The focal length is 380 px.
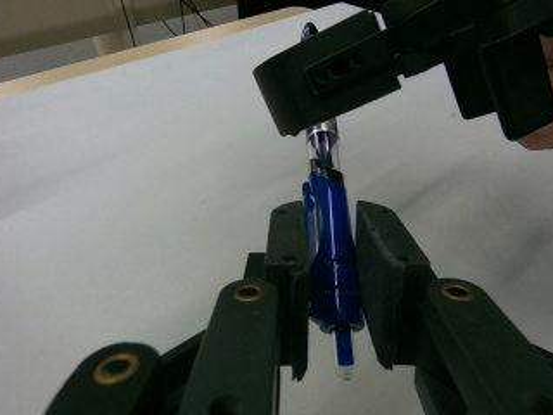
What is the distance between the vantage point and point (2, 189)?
25.2 centimetres

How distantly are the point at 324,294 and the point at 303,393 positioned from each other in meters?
0.077

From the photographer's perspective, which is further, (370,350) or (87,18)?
(87,18)

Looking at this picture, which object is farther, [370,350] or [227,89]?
[227,89]

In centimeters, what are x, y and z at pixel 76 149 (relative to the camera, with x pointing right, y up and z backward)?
(-14.5, 4.2, -28.1)

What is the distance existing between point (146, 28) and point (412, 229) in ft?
5.693

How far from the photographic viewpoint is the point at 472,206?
21.9cm

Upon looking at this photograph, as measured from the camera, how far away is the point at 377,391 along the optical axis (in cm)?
14.6

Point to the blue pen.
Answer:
[330, 251]

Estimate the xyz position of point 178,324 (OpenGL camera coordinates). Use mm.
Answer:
(-44, -53, -173)

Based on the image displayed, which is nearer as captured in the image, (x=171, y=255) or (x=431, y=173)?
(x=171, y=255)

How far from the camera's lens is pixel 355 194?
23.2 centimetres

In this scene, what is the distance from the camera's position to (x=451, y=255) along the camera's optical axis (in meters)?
0.194

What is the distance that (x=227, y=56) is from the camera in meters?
0.399

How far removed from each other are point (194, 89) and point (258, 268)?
0.963 ft

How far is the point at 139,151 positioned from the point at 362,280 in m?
0.229

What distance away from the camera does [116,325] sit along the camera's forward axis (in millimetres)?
174

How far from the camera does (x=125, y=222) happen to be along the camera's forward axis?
0.224 m
